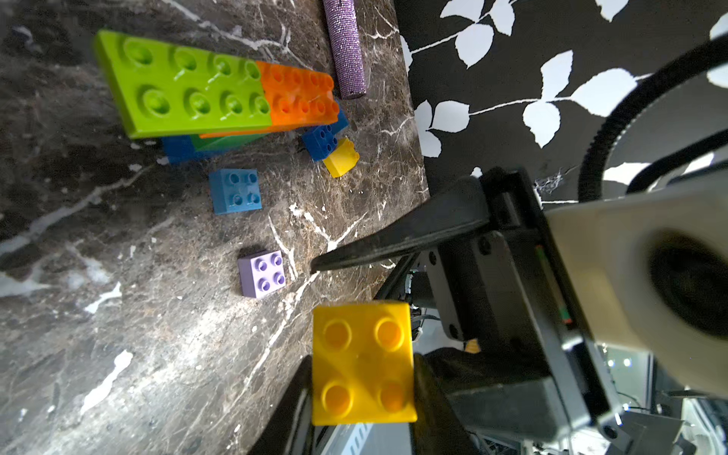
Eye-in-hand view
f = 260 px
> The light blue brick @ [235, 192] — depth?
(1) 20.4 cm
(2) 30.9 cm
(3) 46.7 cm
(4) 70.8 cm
(1) 20.4 cm
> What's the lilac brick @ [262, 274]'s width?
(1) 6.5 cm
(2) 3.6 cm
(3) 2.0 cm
(2) 3.6 cm
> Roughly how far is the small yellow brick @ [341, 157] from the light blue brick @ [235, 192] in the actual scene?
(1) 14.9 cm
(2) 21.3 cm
(1) 14.9 cm
